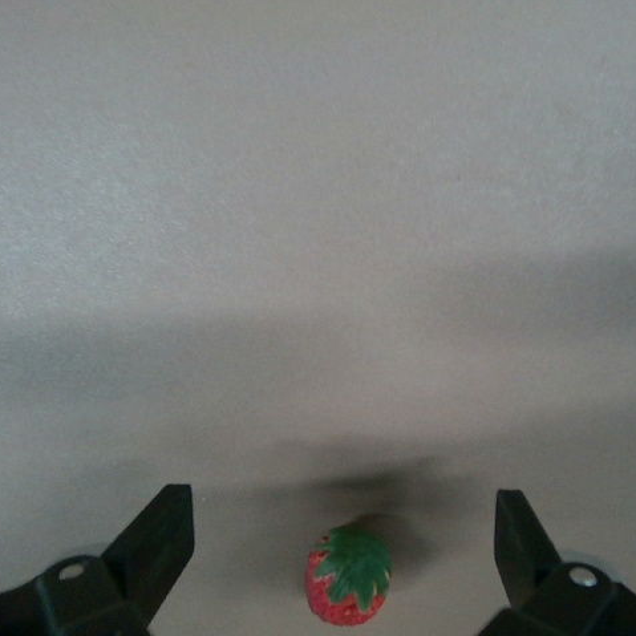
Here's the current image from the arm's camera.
What left-right and up-down translation of the end effector aligns it with the strawberry, leaving depth alone in inches? Format: JSON Positive means right and up.
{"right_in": 0.0, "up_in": -0.9}
